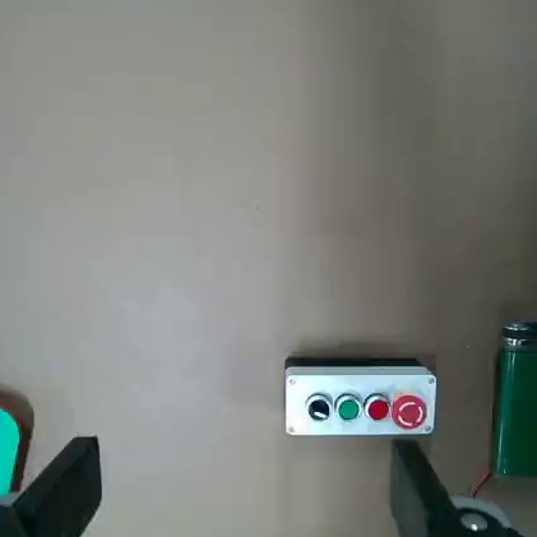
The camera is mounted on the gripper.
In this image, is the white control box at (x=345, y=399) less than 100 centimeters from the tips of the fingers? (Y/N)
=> Y
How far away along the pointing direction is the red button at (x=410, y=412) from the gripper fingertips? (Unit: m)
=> ~0.378 meters
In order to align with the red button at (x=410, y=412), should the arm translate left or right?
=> right
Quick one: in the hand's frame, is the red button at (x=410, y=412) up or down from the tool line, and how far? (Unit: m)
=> 0.138 meters down
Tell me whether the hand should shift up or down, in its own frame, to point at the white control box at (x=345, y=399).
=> down
